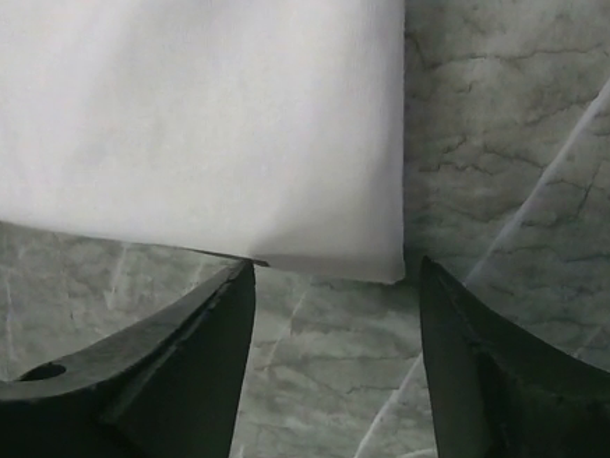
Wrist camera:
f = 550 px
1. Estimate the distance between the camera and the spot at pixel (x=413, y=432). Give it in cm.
Approx. 17.4 cm.
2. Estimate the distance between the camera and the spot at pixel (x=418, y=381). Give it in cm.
Approx. 16.6 cm.
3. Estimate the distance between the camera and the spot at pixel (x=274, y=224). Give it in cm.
Approx. 13.6 cm.
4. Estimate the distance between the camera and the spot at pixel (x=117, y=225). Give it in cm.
Approx. 15.5 cm.
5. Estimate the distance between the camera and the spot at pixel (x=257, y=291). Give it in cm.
Approx. 17.9 cm.
